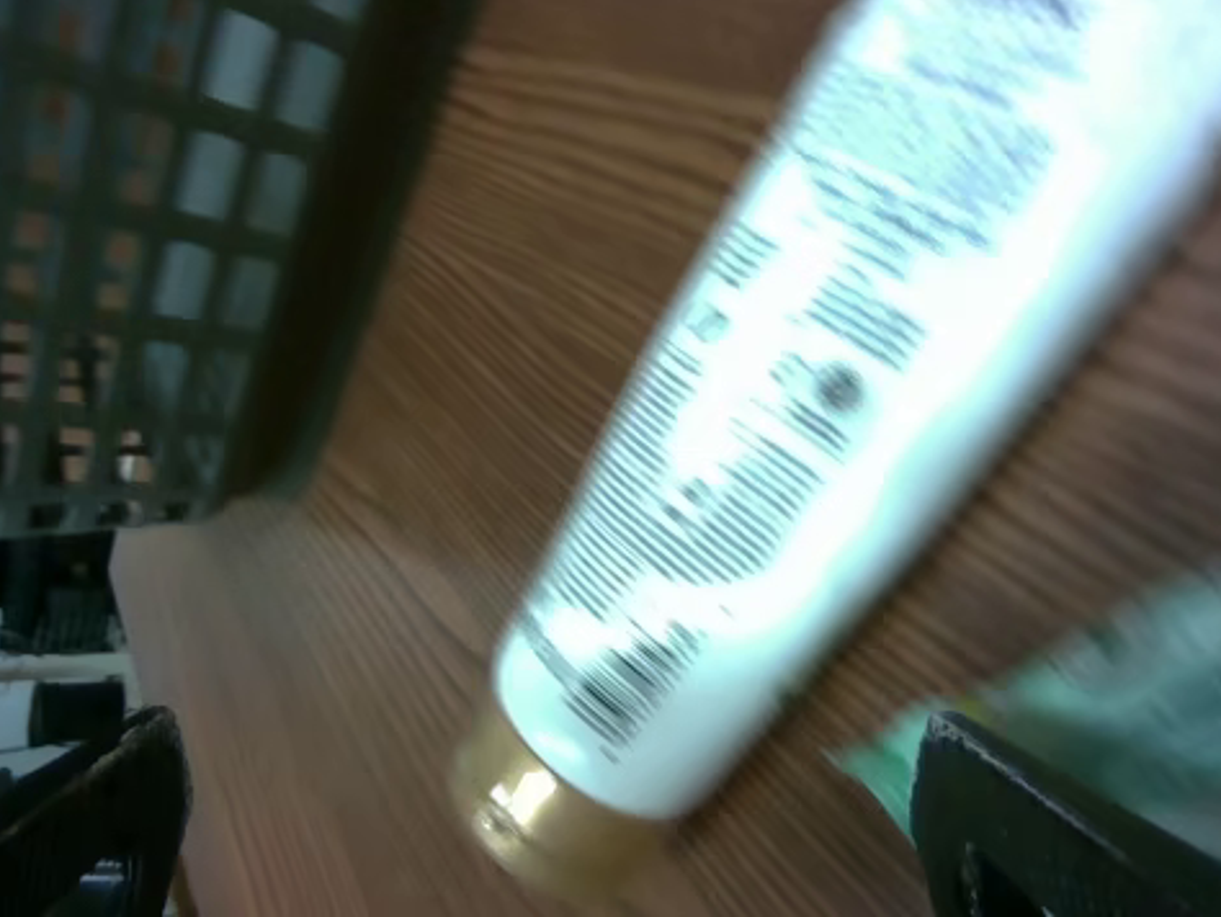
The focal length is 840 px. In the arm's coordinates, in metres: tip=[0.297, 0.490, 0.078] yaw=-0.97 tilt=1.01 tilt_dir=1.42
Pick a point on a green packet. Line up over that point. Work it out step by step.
Green packet: at (1199, 707)
Spot straight below the gripper: (911, 703)
Offset right in the picture ≈ 0.043 m
Offset up in the picture ≈ 0.003 m
Picture right, in the arm's axes = (cos(yaw), sin(yaw)) = (cos(-0.97), sin(-0.97)) = (0.565, -0.825)
Picture up, in the arm's axes = (-sin(yaw), cos(yaw)) = (0.825, 0.565)
Move = offset right × picture right + offset up × picture up = 0.043 × (0.565, -0.825) + 0.003 × (0.825, 0.565) = (0.027, -0.034) m
Goal = tip + move = (0.297, 0.490) + (0.027, -0.034) = (0.324, 0.456) m
Length of the move = √(0.027² + (-0.034)²) = 0.043 m
Lined up before the move (within 0.02 m)? 0.043 ≥ 0.02, so no
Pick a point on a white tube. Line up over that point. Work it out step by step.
White tube: at (1013, 127)
Spot straight below the gripper: (911, 703)
Offset right in the picture ≈ 0.036 m
Offset up in the picture ≈ 0.087 m
Picture right, in the arm's axes = (cos(yaw), sin(yaw)) = (cos(-0.97), sin(-0.97)) = (0.565, -0.825)
Picture up, in the arm's axes = (-sin(yaw), cos(yaw)) = (0.825, 0.565)
Move = offset right × picture right + offset up × picture up = 0.036 × (0.565, -0.825) + 0.087 × (0.825, 0.565) = (0.092, 0.019) m
Goal = tip + move = (0.297, 0.490) + (0.092, 0.019) = (0.389, 0.509) m
Length of the move = √(0.092² + 0.019²) = 0.094 m
Lined up before the move (within 0.02 m)? 0.094 ≥ 0.02, so no
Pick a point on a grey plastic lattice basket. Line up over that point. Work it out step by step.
Grey plastic lattice basket: at (65, 179)
Spot straight below the gripper: (911, 703)
Offset right in the picture ≈ -0.183 m
Offset up in the picture ≈ 0.138 m
Picture right, in the arm's axes = (cos(yaw), sin(yaw)) = (cos(-0.97), sin(-0.97)) = (0.565, -0.825)
Picture up, in the arm's axes = (-sin(yaw), cos(yaw)) = (0.825, 0.565)
Move = offset right × picture right + offset up × picture up = -0.183 × (0.565, -0.825) + 0.138 × (0.825, 0.565) = (0.010, 0.229) m
Goal = tip + move = (0.297, 0.490) + (0.010, 0.229) = (0.307, 0.719) m
Length of the move = √(0.010² + 0.229²) = 0.229 m
Lined up before the move (within 0.02 m)? 0.229 ≥ 0.02, so no
